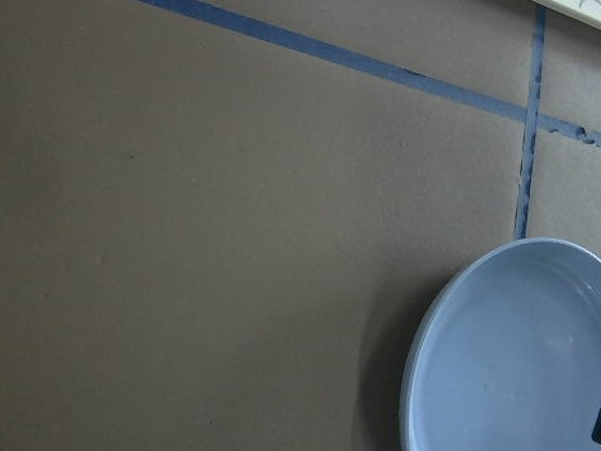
Need to know how much deeper the point at 510,74 is than the point at 194,339.
A: 98 millimetres B: 48 millimetres
A

The point at 266,148 is how far from the camera?
A: 321 millimetres B: 705 millimetres
A

From where this photo was taken, how far away is the point at 388,152?
A: 558 millimetres B: 228 millimetres C: 357 millimetres
C

